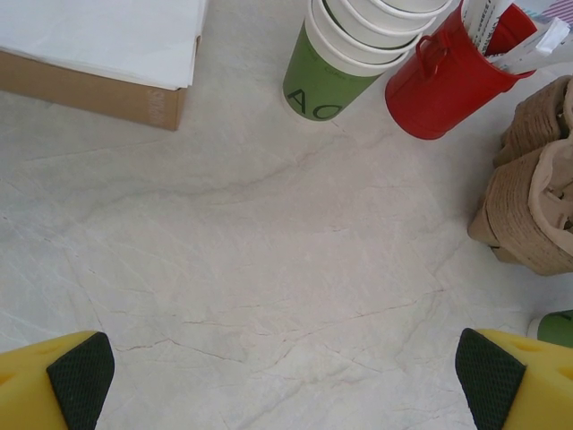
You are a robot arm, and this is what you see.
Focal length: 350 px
How much deeper does the point at <498, 290> sit in the image than the point at <26, 176>?
a: 4.3 inches
b: 6.7 inches

a: 4.3 inches

Kindly provide the distance between the point at <26, 176> and the point at <421, 318>.
a: 10.0 inches
b: 14.1 inches

b: 14.1 inches

Which one is closer up, the point at <552, 248> or the point at <548, 15>?
a: the point at <548, 15>
b: the point at <552, 248>

b: the point at <552, 248>

Distance between the point at <498, 290> and the point at <75, 411> please
a: 16.1 inches
b: 35.2 inches
c: 7.3 inches

a: 16.1 inches

